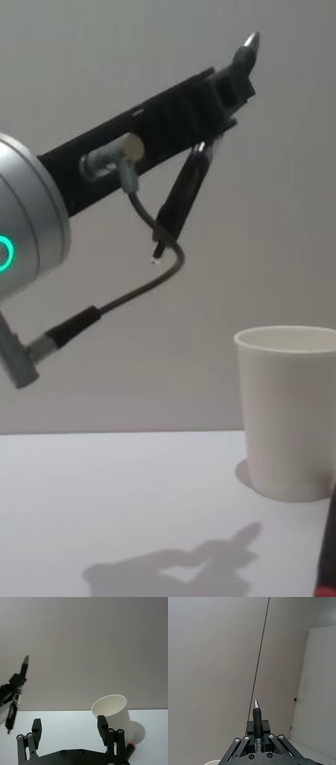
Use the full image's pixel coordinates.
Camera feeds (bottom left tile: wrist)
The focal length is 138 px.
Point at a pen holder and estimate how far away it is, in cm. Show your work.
Location: (112, 709)
Endpoints: (100, 698), (132, 727)
Apparent size = sqrt((132 - 100)**2 + (727 - 698)**2) = 43 px
Physical size ~ 10.9 cm
Depth = focal length * physical size / apparent size = 138 * 10.9 / 43 = 35.0 cm
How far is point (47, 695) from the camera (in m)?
0.695
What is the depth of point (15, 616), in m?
0.514
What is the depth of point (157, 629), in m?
0.310
